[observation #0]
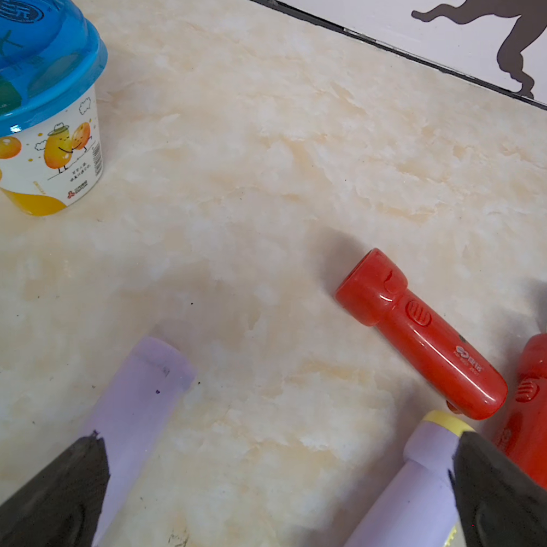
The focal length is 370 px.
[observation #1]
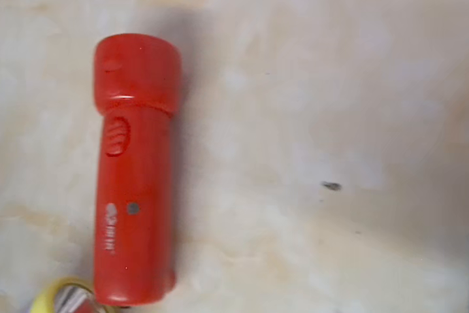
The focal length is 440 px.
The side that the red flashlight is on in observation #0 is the right.
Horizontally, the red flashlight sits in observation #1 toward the left.
